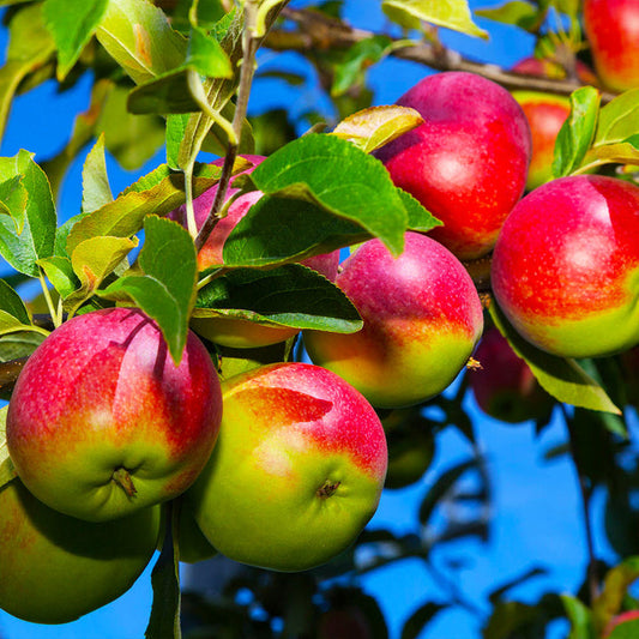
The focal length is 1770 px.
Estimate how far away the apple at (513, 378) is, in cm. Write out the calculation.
Edge pixels: (485, 331), (547, 415)
Physical size: about 4.8 cm
Size in the image = sqrt((547 - 485)^2 + (415 - 331)^2) = 104 px
Depth = focal length * physical size / size in the image = 1770 * 4.8 / 104 = 81.7 cm
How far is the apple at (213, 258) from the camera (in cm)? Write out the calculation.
Edge pixels: (193, 200), (298, 331)
Physical size: about 5.3 cm
Size in the image = sqrt((298 - 193)^2 + (331 - 200)^2) = 168 px
Depth = focal length * physical size / size in the image = 1770 * 5.3 / 168 = 55.8 cm
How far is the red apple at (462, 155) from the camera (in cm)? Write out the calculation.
Edge pixels: (397, 100), (496, 238)
Physical size: about 6.1 cm
Size in the image = sqrt((496 - 397)^2 + (238 - 100)^2) = 170 px
Depth = focal length * physical size / size in the image = 1770 * 6.1 / 170 = 63.5 cm
